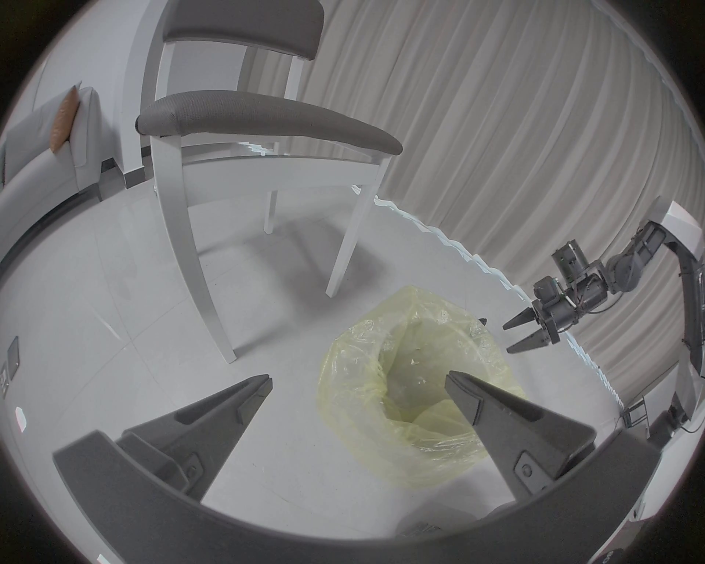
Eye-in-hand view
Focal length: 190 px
The image puts the spot at pixel (x=180, y=297) at a depth of 40.0 centimeters.
Seen from the camera, the spot at pixel (x=281, y=312) lies at a depth of 49.0 centimeters.
From the viewpoint of this photo, the spot at pixel (x=465, y=303) is 81.8 centimeters away.
Ranking the spot at pixel (x=332, y=137) and the spot at pixel (x=424, y=149) by depth, the farther comes out as the spot at pixel (x=424, y=149).
The spot at pixel (x=478, y=214) lies at roughly 107.3 centimeters from the camera.
